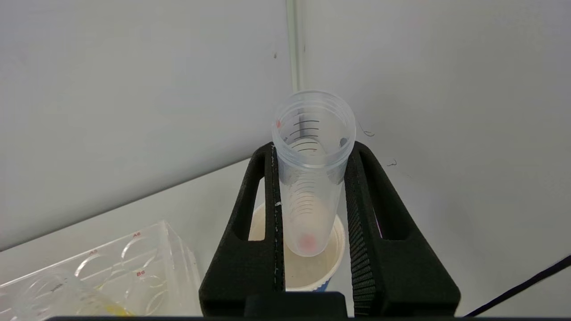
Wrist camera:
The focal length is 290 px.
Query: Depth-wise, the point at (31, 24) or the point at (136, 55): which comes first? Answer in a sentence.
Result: Checking the point at (31, 24) against the point at (136, 55), the one with less depth is the point at (31, 24).
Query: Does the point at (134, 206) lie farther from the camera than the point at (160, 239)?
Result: yep
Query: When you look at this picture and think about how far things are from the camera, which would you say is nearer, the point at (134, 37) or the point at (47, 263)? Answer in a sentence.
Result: In the comparison between the point at (134, 37) and the point at (47, 263), the closer to the camera is the point at (134, 37).
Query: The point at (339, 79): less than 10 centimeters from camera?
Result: nope
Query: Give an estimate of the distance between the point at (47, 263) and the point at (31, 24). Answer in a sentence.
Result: In the real scene, the point at (47, 263) and the point at (31, 24) are separated by 24.0 centimeters, point to point.
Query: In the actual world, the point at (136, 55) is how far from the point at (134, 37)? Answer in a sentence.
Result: The point at (136, 55) and the point at (134, 37) are 1.6 centimeters apart.
